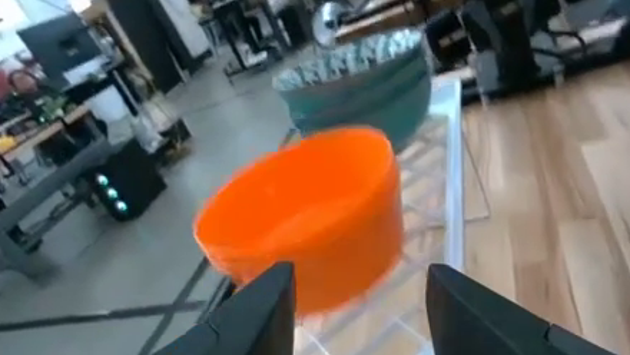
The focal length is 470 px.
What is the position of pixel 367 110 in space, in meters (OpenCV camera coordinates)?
(0.036, -0.045, 0.320)

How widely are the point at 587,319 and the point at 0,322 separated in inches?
140.29

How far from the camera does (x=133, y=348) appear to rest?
2.121 metres

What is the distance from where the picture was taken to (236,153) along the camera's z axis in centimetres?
404.4

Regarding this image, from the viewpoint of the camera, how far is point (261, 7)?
557.1 cm

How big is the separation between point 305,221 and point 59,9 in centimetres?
538.6

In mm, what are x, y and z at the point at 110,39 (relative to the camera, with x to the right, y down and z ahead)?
(-2136, -1442, 4994)

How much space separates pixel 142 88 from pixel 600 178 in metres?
5.134

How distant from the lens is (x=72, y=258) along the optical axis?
137.10 inches

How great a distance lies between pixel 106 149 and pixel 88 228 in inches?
27.09

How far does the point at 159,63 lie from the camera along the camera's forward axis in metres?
5.220

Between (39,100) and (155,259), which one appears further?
(39,100)

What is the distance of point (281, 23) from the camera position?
5649mm

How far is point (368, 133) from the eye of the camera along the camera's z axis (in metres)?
0.280

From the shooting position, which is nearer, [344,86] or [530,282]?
[344,86]

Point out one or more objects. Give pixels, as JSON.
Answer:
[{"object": "orange bowl", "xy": [309, 218]}]

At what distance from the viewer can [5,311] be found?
3108 mm
